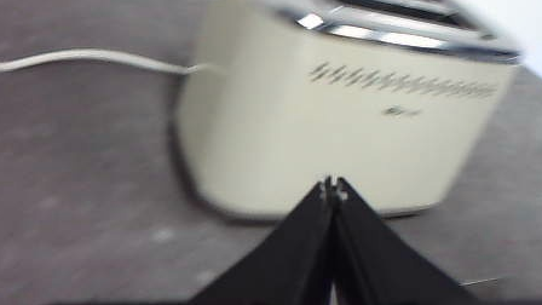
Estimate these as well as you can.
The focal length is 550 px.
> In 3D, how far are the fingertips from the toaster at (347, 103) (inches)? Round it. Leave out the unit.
10
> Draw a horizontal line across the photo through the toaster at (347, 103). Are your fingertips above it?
no
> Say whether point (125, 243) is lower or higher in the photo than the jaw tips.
lower
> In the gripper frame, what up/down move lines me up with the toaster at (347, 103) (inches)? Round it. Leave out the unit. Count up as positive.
-3
